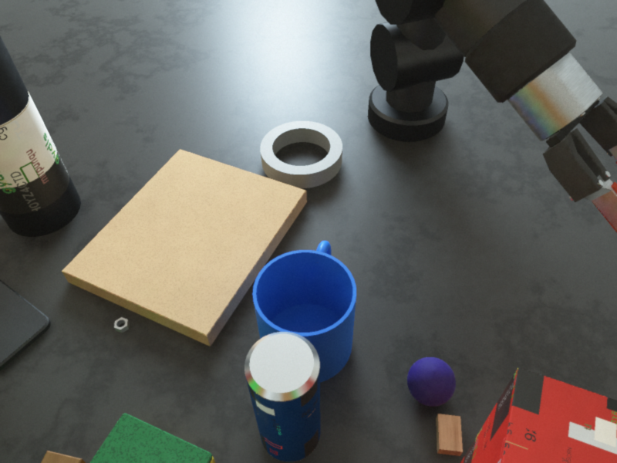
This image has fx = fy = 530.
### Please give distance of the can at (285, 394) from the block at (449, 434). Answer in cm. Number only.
18.2

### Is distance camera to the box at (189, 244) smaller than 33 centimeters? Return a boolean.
False

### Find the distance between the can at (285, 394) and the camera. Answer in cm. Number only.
35.5

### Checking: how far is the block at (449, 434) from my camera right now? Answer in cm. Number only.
45.6

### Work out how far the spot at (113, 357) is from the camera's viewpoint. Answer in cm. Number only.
52.3

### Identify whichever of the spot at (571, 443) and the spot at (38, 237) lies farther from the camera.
spot at (38, 237)

